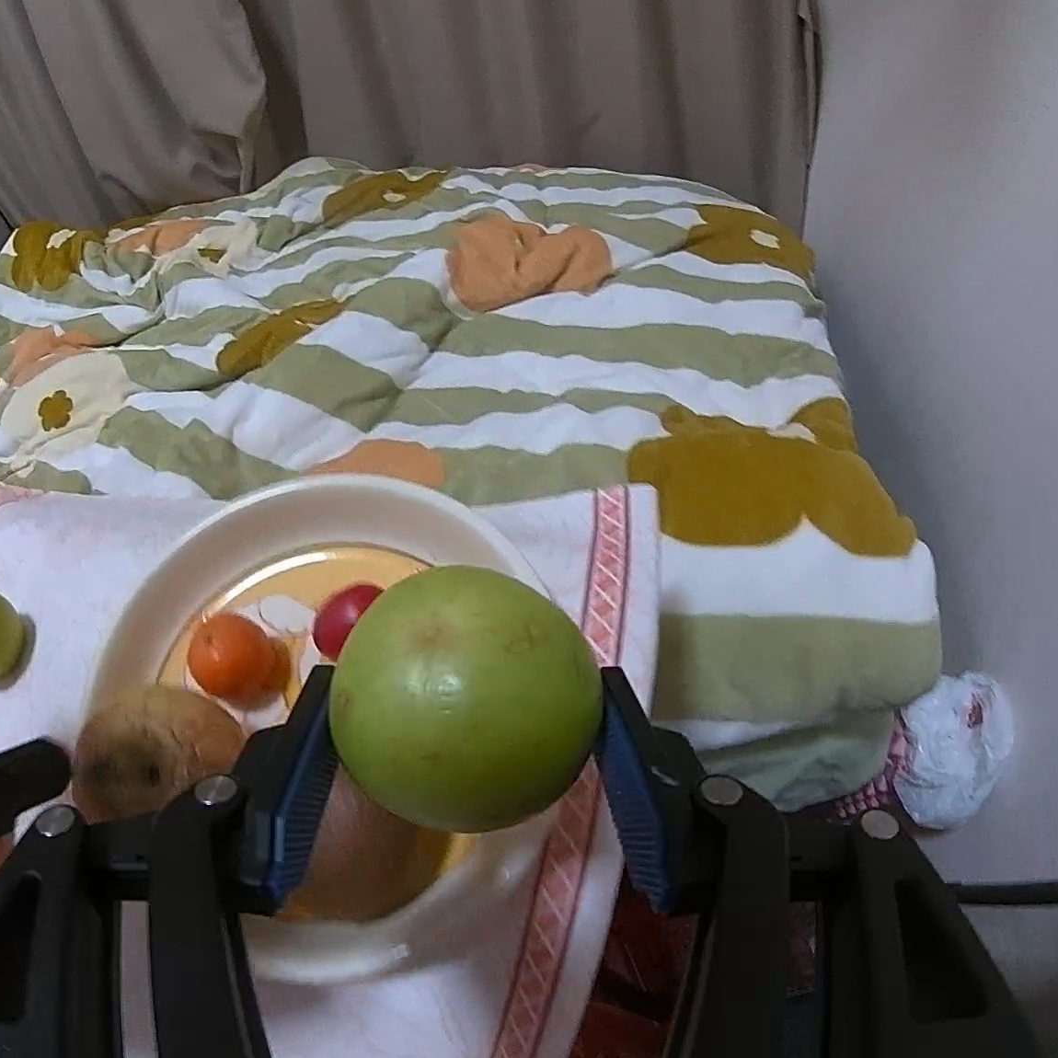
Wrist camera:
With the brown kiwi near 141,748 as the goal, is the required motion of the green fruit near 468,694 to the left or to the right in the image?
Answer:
Left
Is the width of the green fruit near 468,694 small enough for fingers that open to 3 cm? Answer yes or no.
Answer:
No
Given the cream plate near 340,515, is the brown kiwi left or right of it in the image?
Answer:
Left
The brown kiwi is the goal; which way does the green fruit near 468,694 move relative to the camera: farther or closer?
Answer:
Farther
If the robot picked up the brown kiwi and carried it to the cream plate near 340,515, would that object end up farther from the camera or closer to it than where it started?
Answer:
Farther
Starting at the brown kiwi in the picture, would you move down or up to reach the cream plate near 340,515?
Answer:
Up
